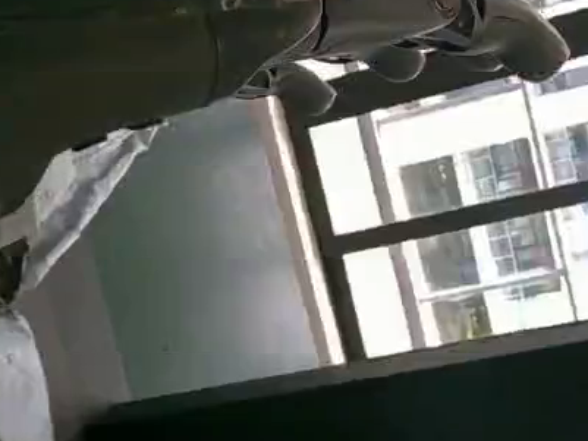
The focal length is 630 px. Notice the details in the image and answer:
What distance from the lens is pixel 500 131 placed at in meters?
1.935

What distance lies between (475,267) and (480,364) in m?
1.788

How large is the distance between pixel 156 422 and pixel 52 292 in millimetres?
105

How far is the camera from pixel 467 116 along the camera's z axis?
6.499 ft

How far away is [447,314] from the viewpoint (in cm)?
205.5

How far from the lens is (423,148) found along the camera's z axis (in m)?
2.053

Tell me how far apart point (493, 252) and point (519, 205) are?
0.580 ft

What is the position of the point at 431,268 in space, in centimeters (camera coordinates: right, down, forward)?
(46.4, 16.2, 207.0)

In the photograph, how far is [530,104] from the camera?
1883 mm

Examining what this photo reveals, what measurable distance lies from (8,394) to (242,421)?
0.111m

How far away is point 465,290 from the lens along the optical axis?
6.634 feet

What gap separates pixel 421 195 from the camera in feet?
6.768

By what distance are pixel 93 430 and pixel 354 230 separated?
181.2 centimetres

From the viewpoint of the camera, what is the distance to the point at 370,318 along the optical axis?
2.177m

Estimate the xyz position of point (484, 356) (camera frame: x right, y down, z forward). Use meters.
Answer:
(0.090, 0.065, 0.288)

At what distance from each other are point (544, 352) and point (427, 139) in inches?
72.08

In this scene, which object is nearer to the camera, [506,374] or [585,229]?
[506,374]

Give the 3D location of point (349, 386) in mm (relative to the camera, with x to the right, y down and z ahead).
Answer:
(29, 83, 317)

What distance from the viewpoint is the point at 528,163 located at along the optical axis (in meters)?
1.897
